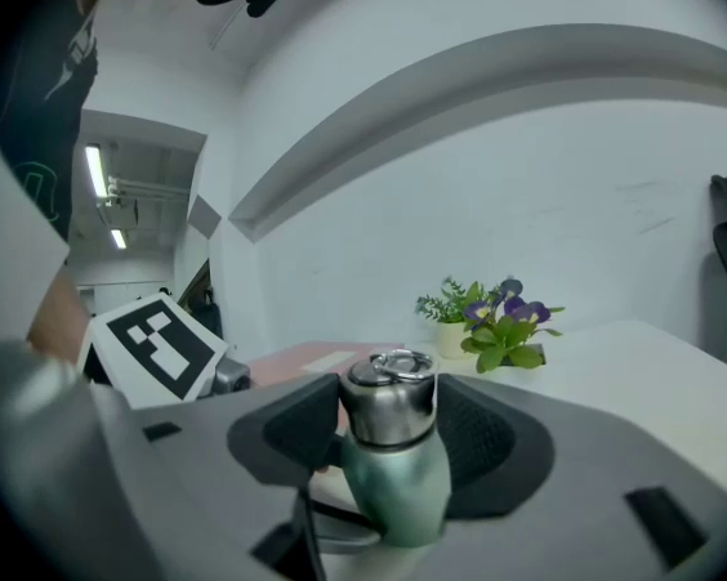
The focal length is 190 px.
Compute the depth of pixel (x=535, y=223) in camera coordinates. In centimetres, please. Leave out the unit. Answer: 34.0
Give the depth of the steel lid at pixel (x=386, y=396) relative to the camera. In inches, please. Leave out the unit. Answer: 3.8
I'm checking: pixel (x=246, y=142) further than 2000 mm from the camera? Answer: no
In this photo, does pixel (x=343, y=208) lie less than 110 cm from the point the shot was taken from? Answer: yes
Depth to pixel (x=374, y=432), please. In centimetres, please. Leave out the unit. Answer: 9.9
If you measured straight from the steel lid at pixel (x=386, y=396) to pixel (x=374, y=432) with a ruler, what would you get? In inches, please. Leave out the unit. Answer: 1.0
